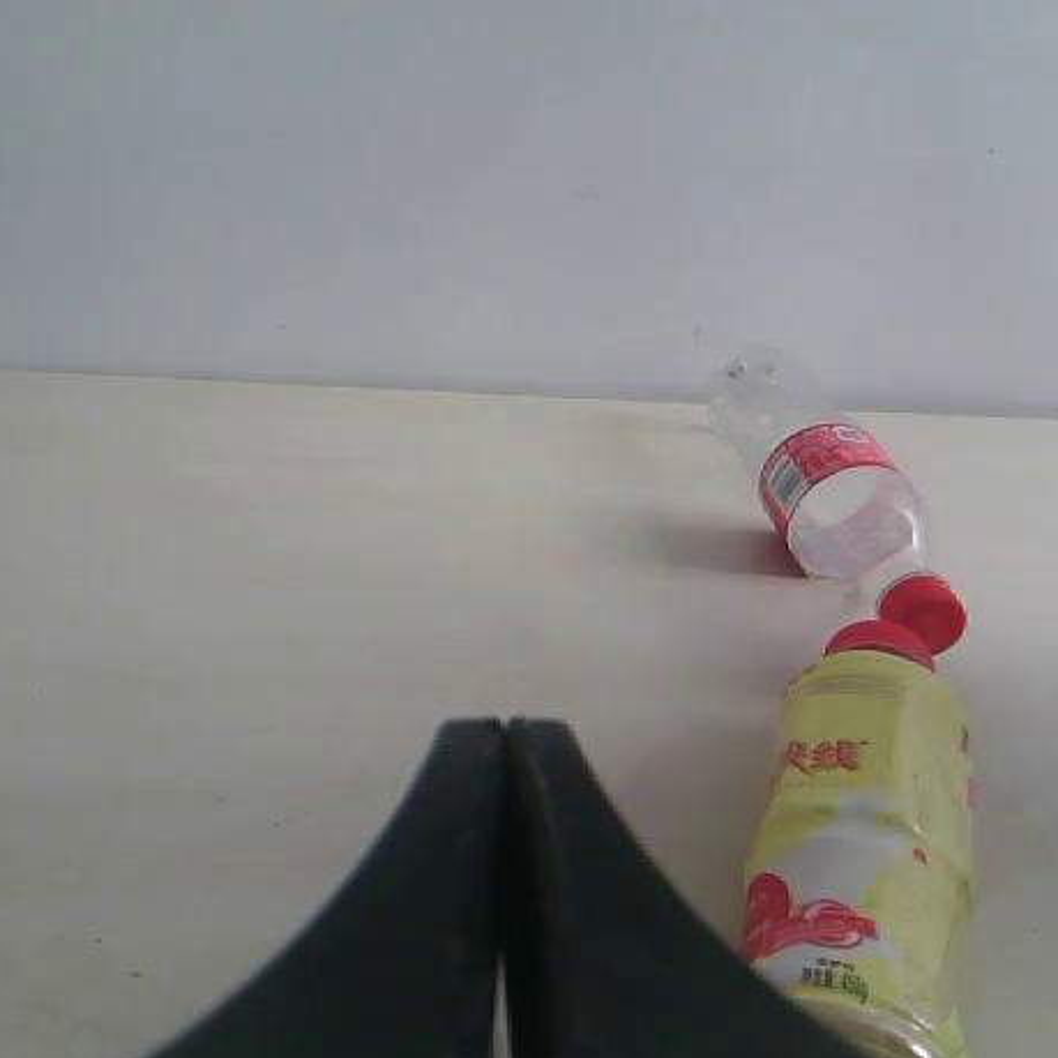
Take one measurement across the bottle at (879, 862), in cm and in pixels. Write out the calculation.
Physical size ≈ 6.2 cm
Opposite edges: (747, 864), (970, 862)
Size in pixels = √((970 - 747)² + (864 - 862)²) = 223 px
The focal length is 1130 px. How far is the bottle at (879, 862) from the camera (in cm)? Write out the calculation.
Depth = focal length × physical size / size in pixels = 1130 × 6.2 / 223 = 31.4 cm
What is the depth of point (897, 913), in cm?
29.3
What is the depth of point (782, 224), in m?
0.672
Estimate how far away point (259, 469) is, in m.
0.584
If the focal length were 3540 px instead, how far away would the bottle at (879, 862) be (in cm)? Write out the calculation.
Depth = focal length × physical size / size in pixels = 3540 × 6.2 / 223 = 98.4 cm
